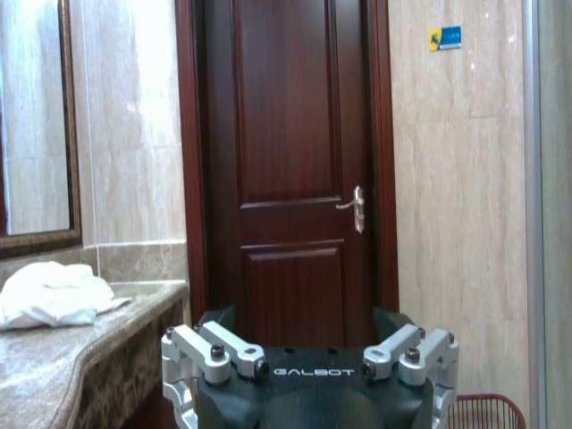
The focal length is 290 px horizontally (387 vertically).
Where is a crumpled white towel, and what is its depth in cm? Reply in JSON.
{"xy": [50, 296], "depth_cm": 70.6}
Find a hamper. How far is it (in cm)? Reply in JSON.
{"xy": [486, 412], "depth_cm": 106.4}
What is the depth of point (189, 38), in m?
1.11
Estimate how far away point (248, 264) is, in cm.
121.7
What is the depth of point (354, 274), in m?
1.21
